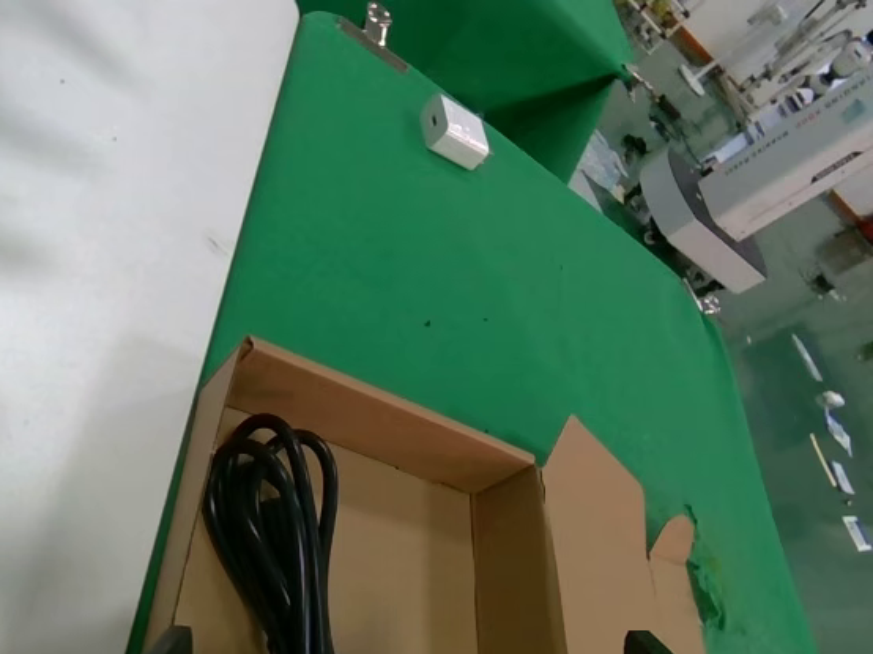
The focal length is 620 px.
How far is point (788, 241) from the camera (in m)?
4.457
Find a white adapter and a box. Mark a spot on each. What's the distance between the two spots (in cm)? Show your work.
White adapter: pixel (454, 133), depth ≈ 51.5 cm
Box: pixel (492, 575), depth ≈ 32.2 cm
Difference in the image plane ≈ 30.9 cm
Depth difference = 51.5 - 32.2 = 19.3 cm
Total distance = √(difference in the image plane² + depth difference²) = √(30.9² + 19.3²) = 36.4 cm
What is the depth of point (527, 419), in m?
0.439
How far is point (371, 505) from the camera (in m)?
0.313
